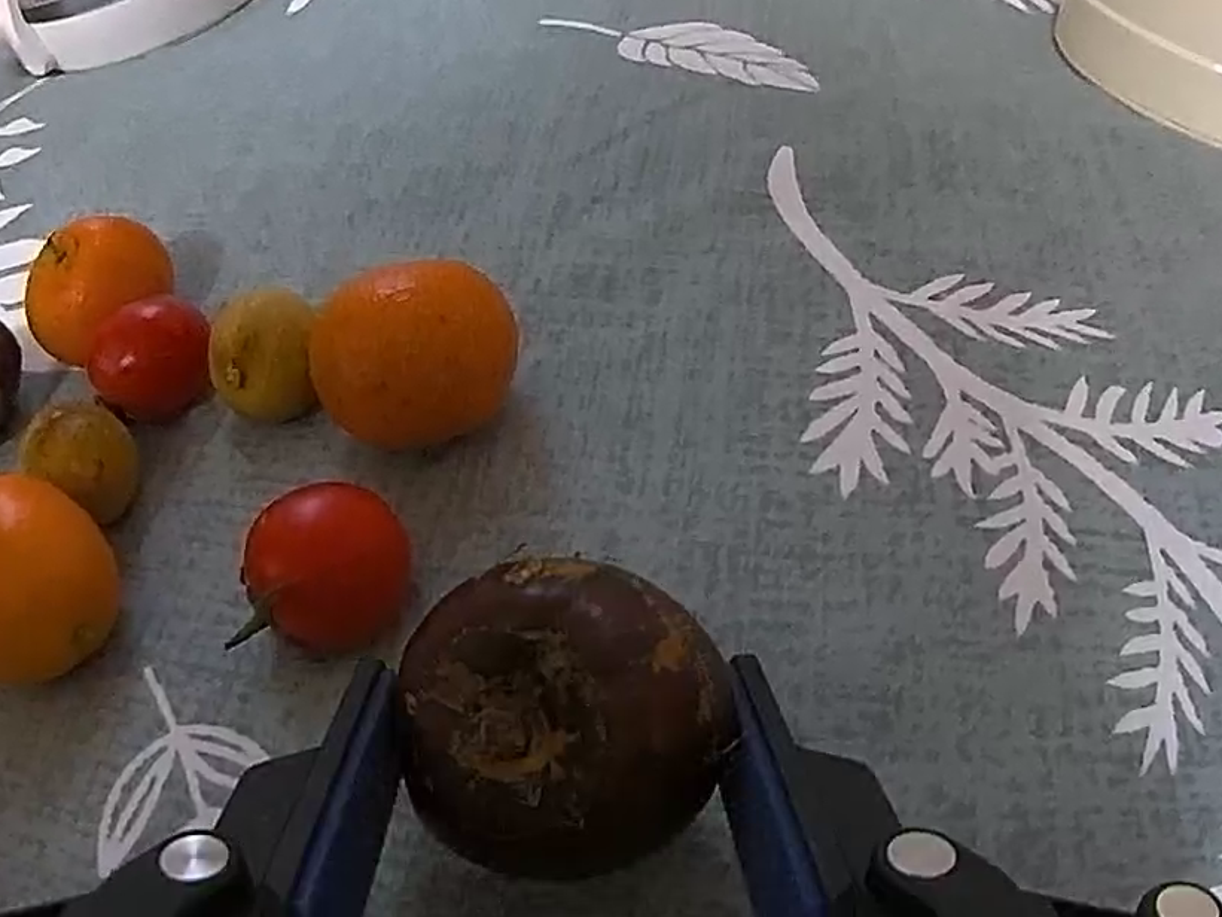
the dark brown fruit at pixel (569, 739) distance from the red tomato at pixel (322, 550) = 6 cm
the dark brown fruit at pixel (569, 739) grip opening = 4 cm
distance camera to the dark brown fruit at pixel (569, 739) = 10 cm
the red tomato at pixel (322, 550) camera distance = 14 cm
the red tomato at pixel (322, 550) measured width = 3 cm
